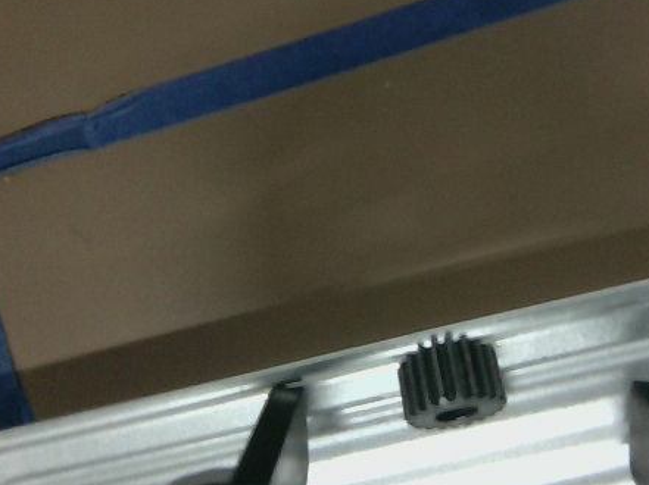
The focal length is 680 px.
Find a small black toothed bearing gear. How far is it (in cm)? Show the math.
Pixel: (449, 381)
Edges: (400, 389), (498, 371)
Size in the image = √((498 − 400)² + (389 − 371)²) = 100 px
Actual size ≈ 2.1 cm
Depth = focal length × actual size / size in the image = 680 × 2.1 / 100 = 14.3 cm
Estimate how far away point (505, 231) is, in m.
0.157
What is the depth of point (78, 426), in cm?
15.4
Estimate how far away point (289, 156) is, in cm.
16.1
